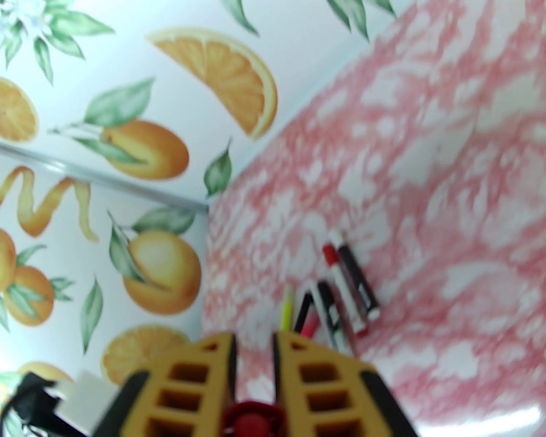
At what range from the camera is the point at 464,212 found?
0.230 metres

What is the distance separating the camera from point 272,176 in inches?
24.11

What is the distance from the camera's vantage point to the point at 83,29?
0.393 meters

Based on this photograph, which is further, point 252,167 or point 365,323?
point 252,167

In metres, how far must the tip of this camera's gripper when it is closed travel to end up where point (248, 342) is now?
0.487

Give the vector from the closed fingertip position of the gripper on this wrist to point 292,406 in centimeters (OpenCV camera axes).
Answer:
(0.6, -0.6, -4.1)

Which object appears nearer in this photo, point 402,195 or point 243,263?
point 402,195

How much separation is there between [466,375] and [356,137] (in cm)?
36.1

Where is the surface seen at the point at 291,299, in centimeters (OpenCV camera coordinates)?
(5.6, 15.2, 44.5)

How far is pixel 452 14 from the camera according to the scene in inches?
9.83

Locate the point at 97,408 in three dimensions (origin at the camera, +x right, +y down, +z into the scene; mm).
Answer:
(-82, 105, 98)

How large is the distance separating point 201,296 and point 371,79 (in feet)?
2.552

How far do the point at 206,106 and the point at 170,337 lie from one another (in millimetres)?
662

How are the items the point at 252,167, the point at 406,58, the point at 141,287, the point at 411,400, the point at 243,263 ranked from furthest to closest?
the point at 141,287 → the point at 252,167 → the point at 243,263 → the point at 406,58 → the point at 411,400

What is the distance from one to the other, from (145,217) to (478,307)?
909 mm

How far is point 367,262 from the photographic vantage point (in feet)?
1.101

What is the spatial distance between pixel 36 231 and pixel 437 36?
106.3 centimetres

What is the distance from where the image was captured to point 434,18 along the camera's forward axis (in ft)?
0.931

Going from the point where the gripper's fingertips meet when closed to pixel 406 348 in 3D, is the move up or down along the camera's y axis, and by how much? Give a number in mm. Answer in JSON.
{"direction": "down", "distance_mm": 106}

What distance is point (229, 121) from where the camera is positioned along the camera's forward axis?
0.653 m

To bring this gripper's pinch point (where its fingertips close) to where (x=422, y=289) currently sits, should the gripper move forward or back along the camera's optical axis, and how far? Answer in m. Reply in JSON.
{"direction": "forward", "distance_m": 0.164}

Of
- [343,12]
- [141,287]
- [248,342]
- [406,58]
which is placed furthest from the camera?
[141,287]

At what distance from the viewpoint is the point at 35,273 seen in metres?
0.619

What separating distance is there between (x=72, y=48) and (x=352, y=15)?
0.562 m

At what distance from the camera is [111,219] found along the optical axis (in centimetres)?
82.3

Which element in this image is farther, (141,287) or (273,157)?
(141,287)

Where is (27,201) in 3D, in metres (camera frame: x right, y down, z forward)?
(-0.735, -0.014, 0.675)
